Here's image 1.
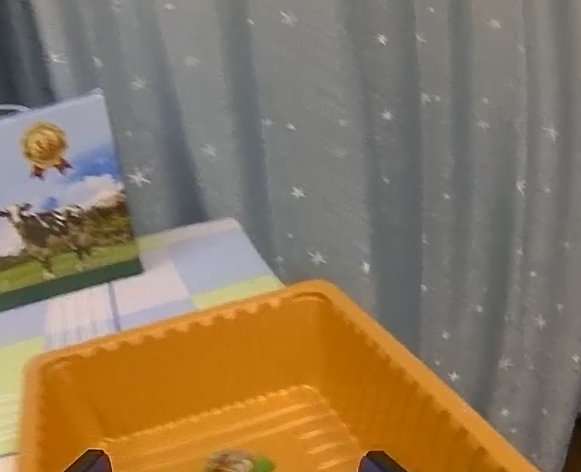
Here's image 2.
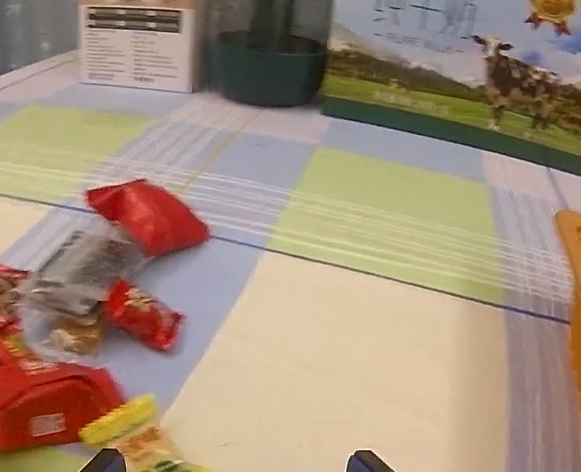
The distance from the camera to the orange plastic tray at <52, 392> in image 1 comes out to 13.1 inches.
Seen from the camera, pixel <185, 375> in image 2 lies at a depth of 9.9 inches.
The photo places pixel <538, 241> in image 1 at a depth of 40.1 inches.
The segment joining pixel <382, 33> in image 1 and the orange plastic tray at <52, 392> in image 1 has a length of 29.7 inches.
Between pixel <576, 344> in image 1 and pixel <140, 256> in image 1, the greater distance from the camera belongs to pixel <576, 344> in image 1.
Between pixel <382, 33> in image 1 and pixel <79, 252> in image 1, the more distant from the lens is pixel <382, 33> in image 1.
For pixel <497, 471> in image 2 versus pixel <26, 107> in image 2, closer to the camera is pixel <497, 471> in image 2.
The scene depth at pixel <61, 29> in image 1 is 26.8 inches.
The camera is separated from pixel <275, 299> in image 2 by 12.1 inches.
